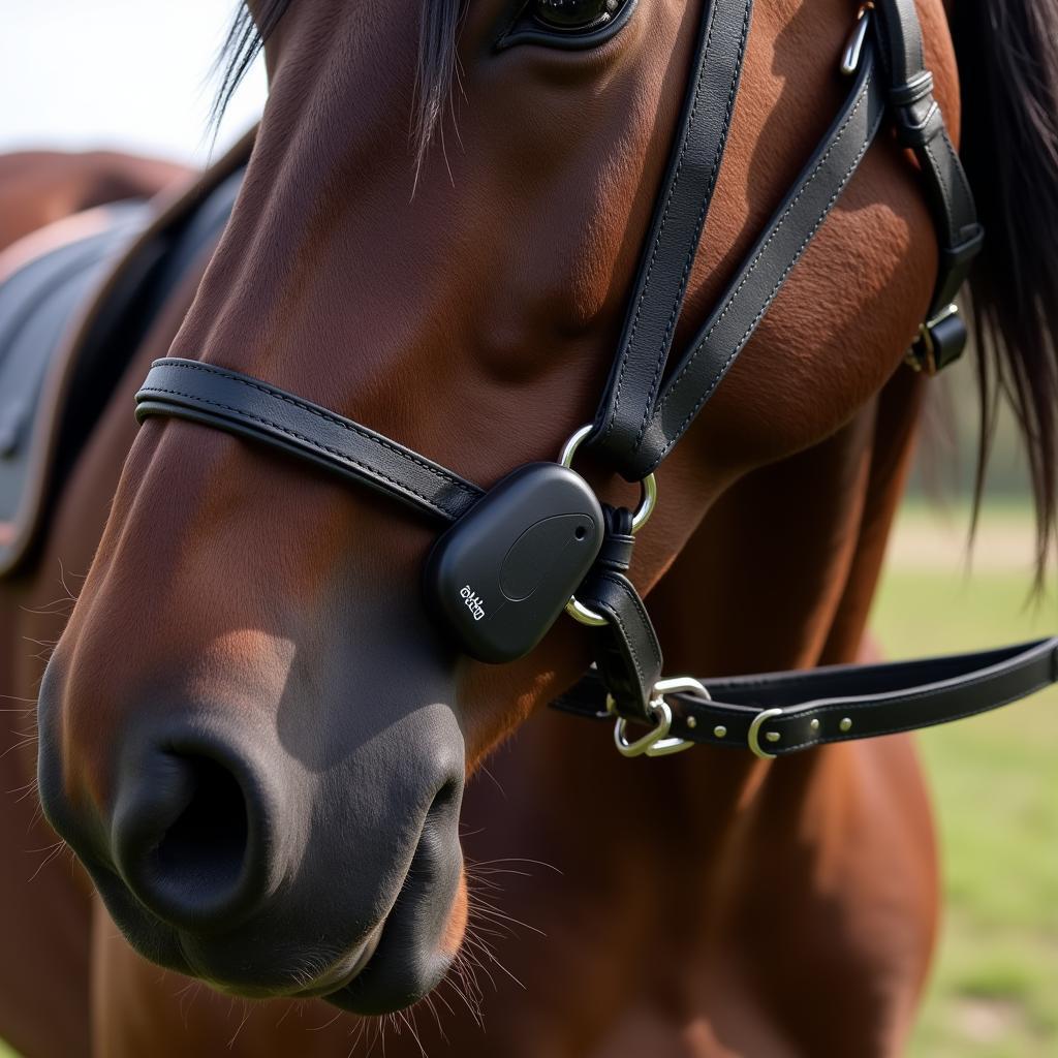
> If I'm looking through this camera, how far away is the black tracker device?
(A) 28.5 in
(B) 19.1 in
A
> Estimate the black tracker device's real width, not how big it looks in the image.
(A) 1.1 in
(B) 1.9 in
B
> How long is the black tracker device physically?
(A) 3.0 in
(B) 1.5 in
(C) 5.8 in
A
